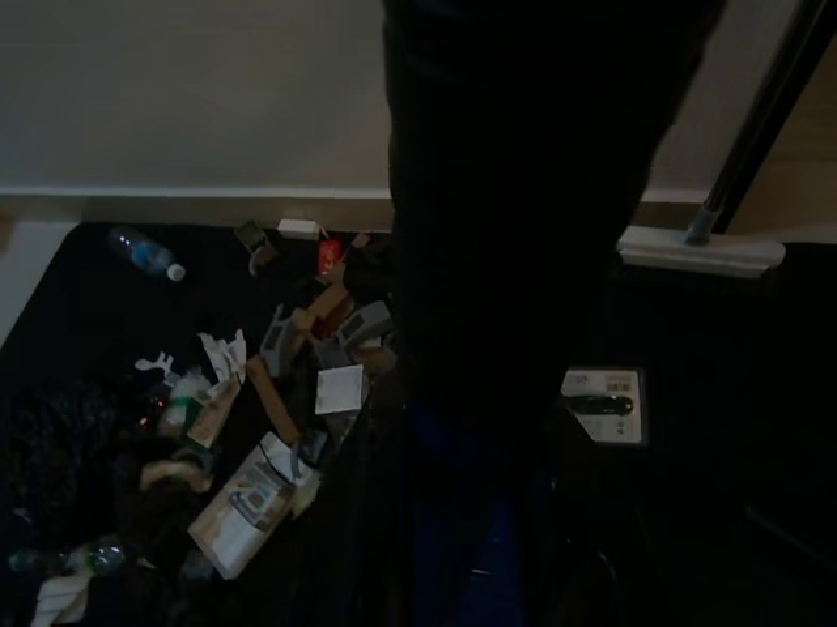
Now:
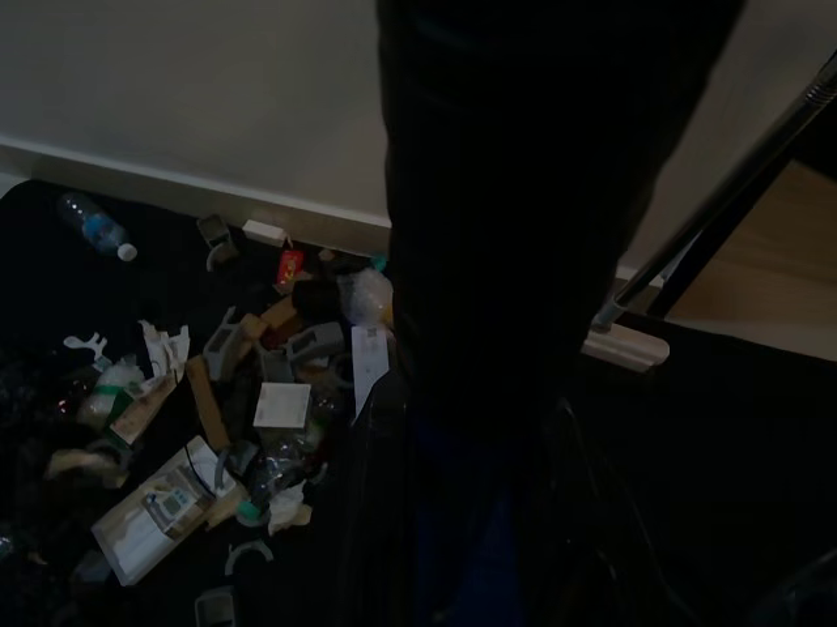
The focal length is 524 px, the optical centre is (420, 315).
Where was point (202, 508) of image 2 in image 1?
[284, 499]
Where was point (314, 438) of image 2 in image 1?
hidden
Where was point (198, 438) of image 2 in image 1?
[269, 434]
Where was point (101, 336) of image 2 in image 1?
[167, 354]
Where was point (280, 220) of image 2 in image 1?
[311, 213]
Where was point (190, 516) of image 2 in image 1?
[274, 508]
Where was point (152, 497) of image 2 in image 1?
[237, 494]
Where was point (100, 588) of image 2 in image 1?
[205, 583]
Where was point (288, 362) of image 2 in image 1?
[341, 348]
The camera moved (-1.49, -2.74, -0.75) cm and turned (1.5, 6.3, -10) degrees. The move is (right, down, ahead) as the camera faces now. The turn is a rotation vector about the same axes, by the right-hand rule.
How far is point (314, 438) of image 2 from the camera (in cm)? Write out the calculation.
Same point in image 1: hidden, so can't triangulate
Depth ≈ 65.6 cm
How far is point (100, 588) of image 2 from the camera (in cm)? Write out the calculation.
Same point in image 1: (205, 583)
Lens distortion: small
With the camera's turn undone = (205, 583) rotated by (-1.5, -6.3, 10) degrees = (82, 567)
Parallax in y = 567 − 588 = -21 px
Pixels from centre = 567 − 315 = 252 px
Depth = (focal length × move down − pixels from centre × move ahead) ÷ parallax = (524 × (-2.74) − 252 × (-0.75)) ÷ (-21) = (-1435.76 − (-189)) ÷ (-21) = -1246.76 ÷ (-21) = 59.4 cm
